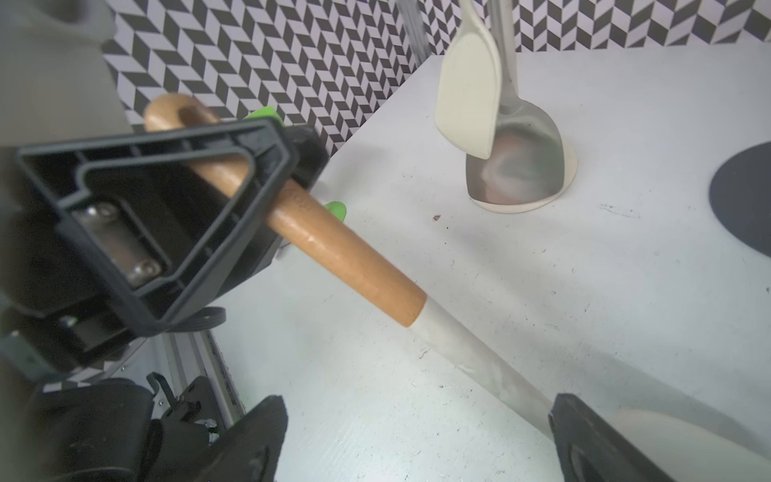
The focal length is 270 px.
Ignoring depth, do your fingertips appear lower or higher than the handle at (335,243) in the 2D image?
lower
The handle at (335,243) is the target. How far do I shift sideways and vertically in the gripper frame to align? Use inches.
left 1.1 in; up 1.8 in
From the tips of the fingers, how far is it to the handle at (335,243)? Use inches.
2.3 in
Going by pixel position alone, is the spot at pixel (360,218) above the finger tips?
yes
